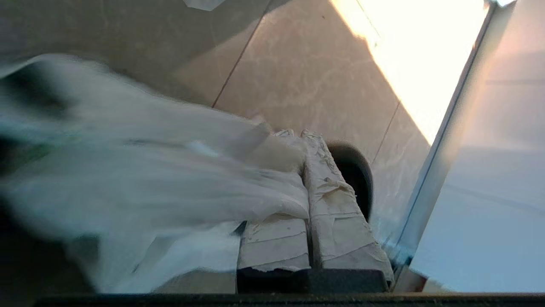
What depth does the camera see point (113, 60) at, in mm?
Approx. 463 mm.

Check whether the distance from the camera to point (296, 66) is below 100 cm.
Yes.

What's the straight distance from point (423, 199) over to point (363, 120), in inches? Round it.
Approx. 23 in.

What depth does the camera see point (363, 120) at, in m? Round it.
Approx. 0.91 m.

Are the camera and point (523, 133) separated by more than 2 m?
No.

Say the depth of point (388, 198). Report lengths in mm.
Approx. 1098 mm.

